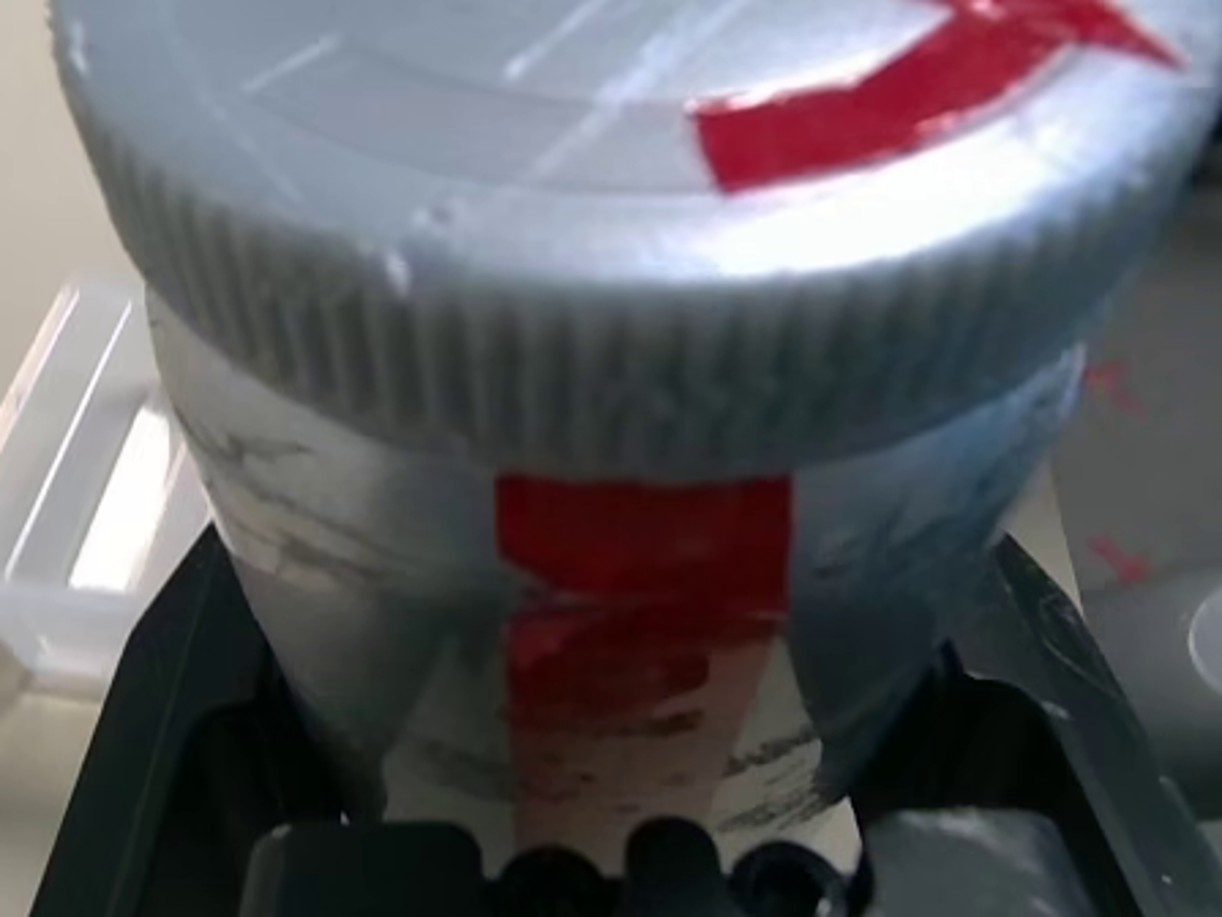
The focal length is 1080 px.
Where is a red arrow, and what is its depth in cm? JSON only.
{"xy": [1024, 9], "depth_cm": 5.2}
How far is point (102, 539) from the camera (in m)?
0.259
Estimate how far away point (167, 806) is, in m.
0.075
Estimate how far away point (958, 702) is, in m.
0.083
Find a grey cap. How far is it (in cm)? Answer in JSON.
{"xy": [533, 99], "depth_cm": 5.0}
